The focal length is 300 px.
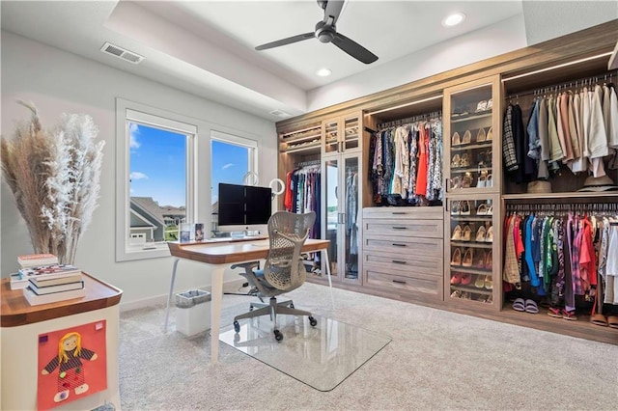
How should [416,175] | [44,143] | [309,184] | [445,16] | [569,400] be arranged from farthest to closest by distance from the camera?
[309,184] → [416,175] → [445,16] → [44,143] → [569,400]

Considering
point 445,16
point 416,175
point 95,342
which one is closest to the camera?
point 95,342

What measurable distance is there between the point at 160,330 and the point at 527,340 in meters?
3.07

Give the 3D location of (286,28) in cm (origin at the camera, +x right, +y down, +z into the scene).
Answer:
(-22, -175, 291)

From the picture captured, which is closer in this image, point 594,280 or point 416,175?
point 594,280

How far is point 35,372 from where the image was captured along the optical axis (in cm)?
117

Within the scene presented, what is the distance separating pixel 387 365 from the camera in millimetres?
2000

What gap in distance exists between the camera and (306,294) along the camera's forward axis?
12.2 ft

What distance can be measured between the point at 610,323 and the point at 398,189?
218cm

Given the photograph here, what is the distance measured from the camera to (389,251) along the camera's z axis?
3621 millimetres

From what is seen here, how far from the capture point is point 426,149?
11.5ft

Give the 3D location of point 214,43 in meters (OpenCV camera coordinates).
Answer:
(-1.00, -1.72, 3.14)

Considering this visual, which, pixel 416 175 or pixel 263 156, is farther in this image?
pixel 263 156

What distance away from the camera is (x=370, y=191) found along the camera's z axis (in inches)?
158

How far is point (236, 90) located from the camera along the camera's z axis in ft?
11.8

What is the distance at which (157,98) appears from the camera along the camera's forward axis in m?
3.39

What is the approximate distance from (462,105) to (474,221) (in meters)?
1.26

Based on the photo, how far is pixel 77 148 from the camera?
2412 mm

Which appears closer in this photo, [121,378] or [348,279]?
[121,378]

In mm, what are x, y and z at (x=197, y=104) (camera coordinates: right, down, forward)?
(-1425, -1289, 3770)

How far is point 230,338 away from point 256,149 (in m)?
2.94

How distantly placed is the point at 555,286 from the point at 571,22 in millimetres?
2249

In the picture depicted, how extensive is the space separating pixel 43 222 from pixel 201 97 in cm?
226
